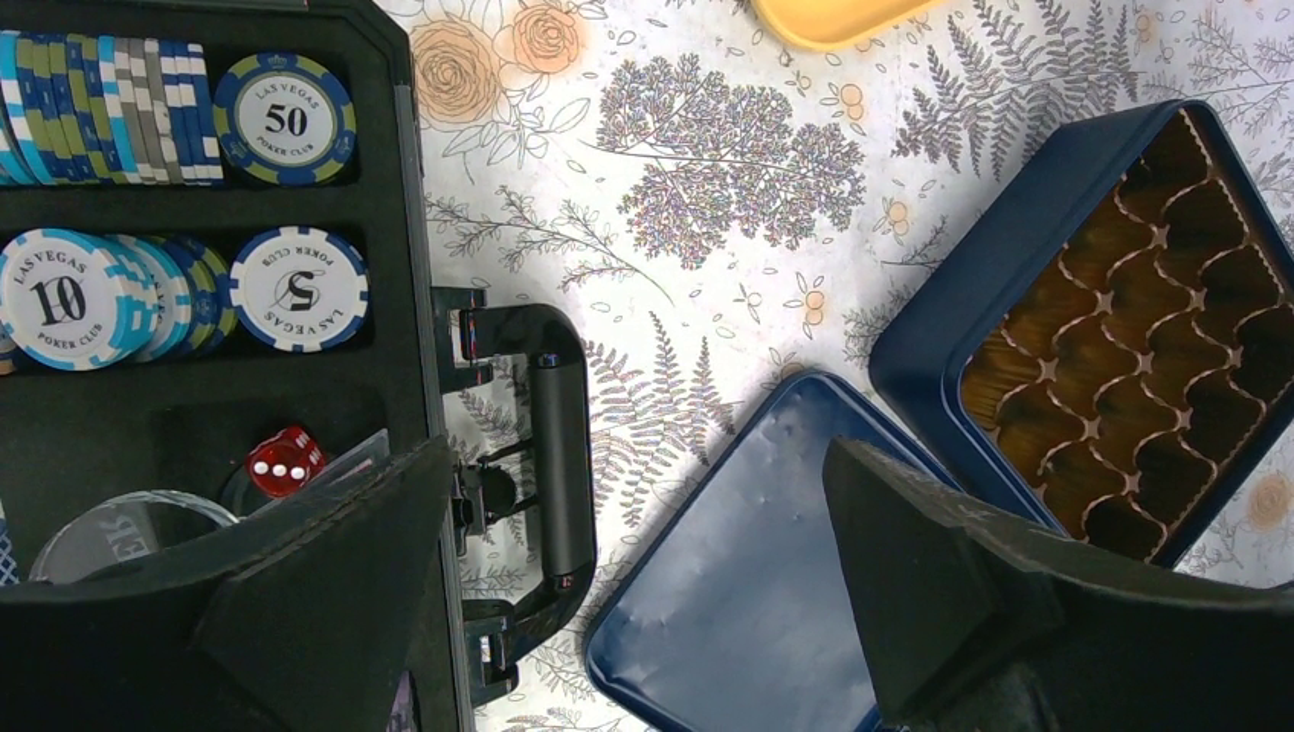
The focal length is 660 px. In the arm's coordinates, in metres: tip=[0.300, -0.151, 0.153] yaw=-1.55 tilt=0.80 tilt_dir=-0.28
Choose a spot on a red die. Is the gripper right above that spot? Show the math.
Red die: pixel (283, 458)
Going straight down, the gripper lands at: (555, 384)
Error right in the image: about -0.093 m
Error up in the image: about -0.017 m
Image right, in the arm's axes = (cos(yaw), sin(yaw)) = (cos(-1.55), sin(-1.55)) = (0.021, -1.000)
Image up, in the arm's axes = (-sin(yaw), cos(yaw)) = (1.000, 0.021)
Move = error right * image right + error up * image up = -0.093 * (0.021, -1.000) + (-0.017) * (1.000, 0.021) = (-0.019, 0.093) m
New position = tip + move = (0.300, -0.151) + (-0.019, 0.093) = (0.281, -0.058) m
Length of the move = sqrt((-0.019)^2 + 0.093^2) = 0.095 m
Lined up (within 0.02 m)? 0.095 >= 0.02, so no
